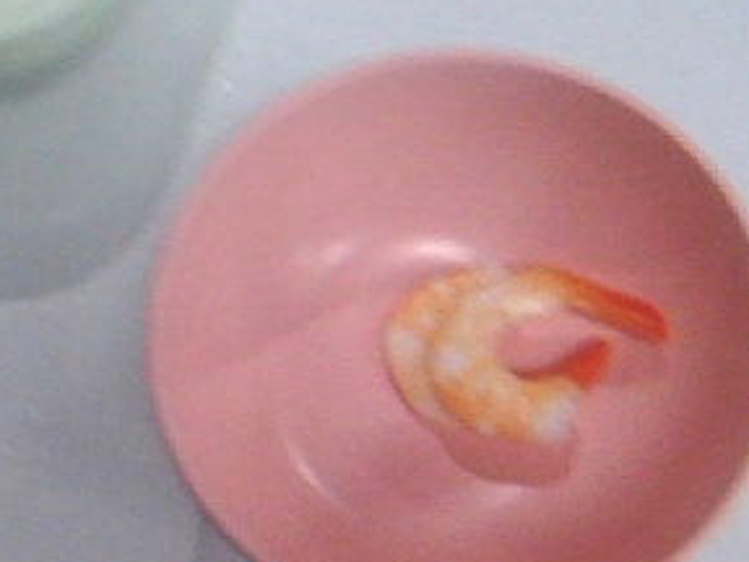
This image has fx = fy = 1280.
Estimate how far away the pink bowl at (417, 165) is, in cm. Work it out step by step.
Actual span ≈ 13.5 cm
Edges: (180, 467), (738, 213)
Apparent span = √((738 − 180)² + (467 − 213)²) = 613 px
Distance = focal length × actual span / apparent span = 1280 × 13.5 / 613 = 28.2 cm
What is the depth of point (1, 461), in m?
0.32
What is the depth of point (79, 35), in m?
0.31
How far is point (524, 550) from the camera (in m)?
0.30
